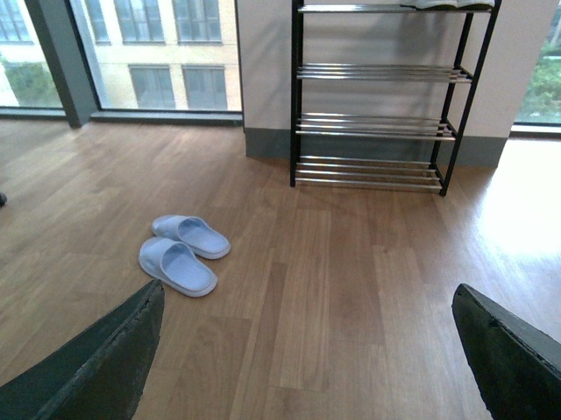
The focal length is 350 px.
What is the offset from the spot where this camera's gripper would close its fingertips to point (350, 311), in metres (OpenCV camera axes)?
(0.144, 0.190, 0.661)

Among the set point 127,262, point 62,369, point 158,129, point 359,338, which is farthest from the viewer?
point 158,129

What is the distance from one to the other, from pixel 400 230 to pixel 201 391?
2.235 feet

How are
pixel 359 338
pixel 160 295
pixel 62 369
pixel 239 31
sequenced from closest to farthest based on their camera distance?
1. pixel 62 369
2. pixel 160 295
3. pixel 359 338
4. pixel 239 31

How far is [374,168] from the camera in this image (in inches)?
50.61

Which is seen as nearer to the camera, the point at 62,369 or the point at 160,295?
the point at 62,369

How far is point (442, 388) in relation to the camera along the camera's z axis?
0.612 meters

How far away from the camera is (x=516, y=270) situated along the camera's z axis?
2.804 feet

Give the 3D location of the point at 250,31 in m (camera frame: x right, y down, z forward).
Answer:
(-0.102, -0.608, 1.156)

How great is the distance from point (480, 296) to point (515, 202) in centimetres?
126.3

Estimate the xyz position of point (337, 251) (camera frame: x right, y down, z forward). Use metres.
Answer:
(0.152, 0.100, 0.932)

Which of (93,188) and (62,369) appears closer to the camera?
(62,369)

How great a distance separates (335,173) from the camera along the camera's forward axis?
1296 mm

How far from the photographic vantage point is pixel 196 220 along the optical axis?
0.975m

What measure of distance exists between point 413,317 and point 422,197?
0.543m

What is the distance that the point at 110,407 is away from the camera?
74 mm

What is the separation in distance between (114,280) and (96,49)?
4.633ft

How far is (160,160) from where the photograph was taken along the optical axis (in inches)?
56.66

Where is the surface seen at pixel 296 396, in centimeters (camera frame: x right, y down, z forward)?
(2.8, 32.1, 60.7)

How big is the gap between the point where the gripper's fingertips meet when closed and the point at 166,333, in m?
0.699

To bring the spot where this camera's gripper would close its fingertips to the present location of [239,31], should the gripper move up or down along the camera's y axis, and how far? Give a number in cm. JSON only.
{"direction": "up", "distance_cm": 63.1}

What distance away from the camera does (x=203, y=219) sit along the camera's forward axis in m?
1.067

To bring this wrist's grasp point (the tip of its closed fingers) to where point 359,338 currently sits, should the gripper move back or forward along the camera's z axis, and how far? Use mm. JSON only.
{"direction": "forward", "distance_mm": 603}

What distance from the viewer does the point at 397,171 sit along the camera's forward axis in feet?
4.336

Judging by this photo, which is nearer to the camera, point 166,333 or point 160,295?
point 160,295

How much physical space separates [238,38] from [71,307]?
0.950 meters

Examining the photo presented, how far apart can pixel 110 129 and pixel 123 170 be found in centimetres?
53.8
